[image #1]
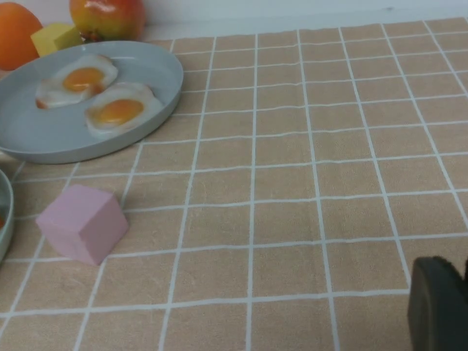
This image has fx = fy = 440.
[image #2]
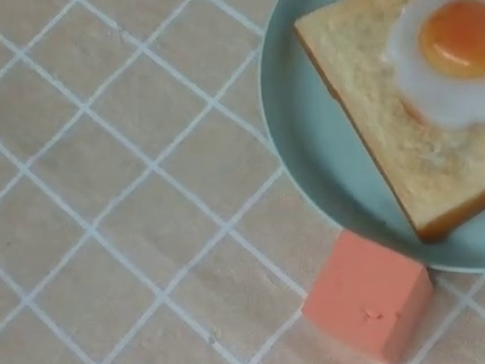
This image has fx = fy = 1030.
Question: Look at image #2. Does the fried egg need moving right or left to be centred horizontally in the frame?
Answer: Left.

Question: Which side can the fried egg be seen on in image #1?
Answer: Left.

